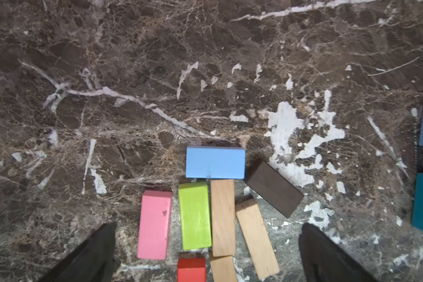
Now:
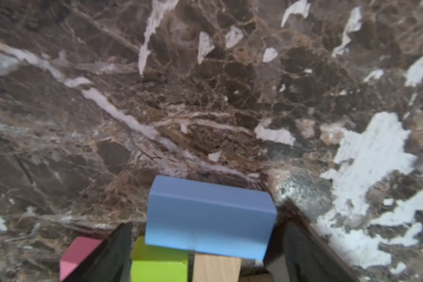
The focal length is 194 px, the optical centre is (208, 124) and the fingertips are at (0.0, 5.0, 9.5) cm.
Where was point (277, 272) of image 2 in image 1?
[253, 187]
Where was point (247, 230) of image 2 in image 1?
[234, 164]
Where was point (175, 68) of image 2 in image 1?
[192, 95]
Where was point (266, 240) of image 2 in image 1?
[244, 169]
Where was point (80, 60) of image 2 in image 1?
[152, 96]
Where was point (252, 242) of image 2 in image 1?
[237, 169]
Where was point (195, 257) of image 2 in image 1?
[211, 183]
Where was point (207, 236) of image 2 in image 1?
[215, 169]
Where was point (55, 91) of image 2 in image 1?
[140, 111]
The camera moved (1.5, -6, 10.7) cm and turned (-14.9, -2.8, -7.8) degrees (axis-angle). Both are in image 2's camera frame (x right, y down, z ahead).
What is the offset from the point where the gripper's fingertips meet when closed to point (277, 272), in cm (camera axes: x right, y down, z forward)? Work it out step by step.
Same point in image 1: (253, 187)
Lens distortion: small
With the camera's turn undone = (253, 187) rotated by (14.9, 2.8, 7.8) degrees = (255, 141)
Shift in y = 141 - 272 = -131 px
Pixels from centre = 141 - 124 = 17 px
Depth = (focal length × move down - pixels from centre × move ahead) / shift = (194 × (-6) - 17 × 10.7) / (-131) = (-1164 - 181.9) / (-131) = -1345.9 / (-131) = 10.3 cm
Right of the camera ≈ 3.7 cm
Down from the camera ≈ 7.4 cm
Offset = (right, down, depth) - fingertips = (3.7, 7.4, 10.3) - (0.0, 5.0, 9.5) = (3.7, 2.4, 0.8) cm
If I closed now, would that point be between the fingertips? no
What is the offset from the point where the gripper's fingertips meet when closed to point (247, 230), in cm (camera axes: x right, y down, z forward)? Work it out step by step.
Same point in image 1: (234, 164)
Lens distortion: small
With the camera's turn undone = (234, 164) rotated by (14.9, 2.8, 7.8) degrees = (241, 117)
Shift in y = 117 - 230 = -113 px
Pixels from centre = 117 - 124 = -7 px
Depth = (focal length × move down - pixels from centre × move ahead) / shift = (194 × (-6) - (-7) × 10.7) / (-113) = (-1164 - (-74.9)) / (-113) = -1089.1 / (-113) = 9.6 cm
Right of the camera ≈ 2.0 cm
Down from the camera ≈ 4.9 cm
Offset = (right, down, depth) - fingertips = (2.0, 4.9, 9.6) - (0.0, 5.0, 9.5) = (2.0, -0.1, 0.1) cm
If I closed now, would that point be between the fingertips? yes
